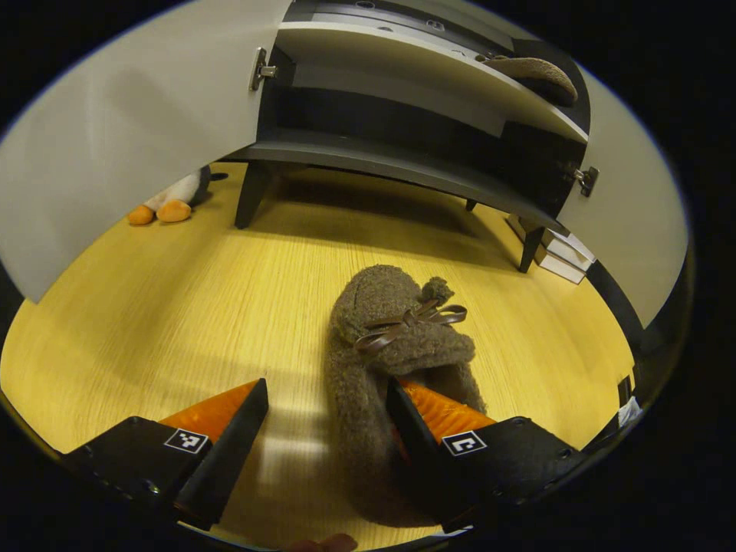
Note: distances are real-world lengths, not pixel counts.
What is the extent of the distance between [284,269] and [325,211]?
0.149m

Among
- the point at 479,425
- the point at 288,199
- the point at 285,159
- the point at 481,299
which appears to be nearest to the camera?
the point at 479,425

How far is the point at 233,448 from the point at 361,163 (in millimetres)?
263

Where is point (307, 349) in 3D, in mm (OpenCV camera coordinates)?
(-46, 64, 177)

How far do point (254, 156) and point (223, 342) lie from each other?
20.2 centimetres

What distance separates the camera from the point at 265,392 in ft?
0.421

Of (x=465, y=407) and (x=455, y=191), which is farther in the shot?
(x=455, y=191)

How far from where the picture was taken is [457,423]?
0.288 ft

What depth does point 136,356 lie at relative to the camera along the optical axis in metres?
0.117

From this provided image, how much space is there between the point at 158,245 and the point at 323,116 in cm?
39.4

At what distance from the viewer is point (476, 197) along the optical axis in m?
0.251

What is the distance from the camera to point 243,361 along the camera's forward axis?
0.503 ft

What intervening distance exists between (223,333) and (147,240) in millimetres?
201

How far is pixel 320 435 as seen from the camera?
12.7 cm

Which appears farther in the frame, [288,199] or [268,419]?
[288,199]

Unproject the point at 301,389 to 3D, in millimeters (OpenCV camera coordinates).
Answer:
(-44, 90, 149)

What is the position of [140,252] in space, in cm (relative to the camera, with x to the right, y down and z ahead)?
(-26.7, -3.4, 19.7)

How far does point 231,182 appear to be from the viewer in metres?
0.374

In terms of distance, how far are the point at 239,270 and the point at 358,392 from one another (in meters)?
0.178

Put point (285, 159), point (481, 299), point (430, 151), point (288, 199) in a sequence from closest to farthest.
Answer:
point (285, 159), point (481, 299), point (288, 199), point (430, 151)

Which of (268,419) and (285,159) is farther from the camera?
(285,159)

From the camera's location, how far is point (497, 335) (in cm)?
23.1

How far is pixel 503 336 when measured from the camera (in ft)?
0.758
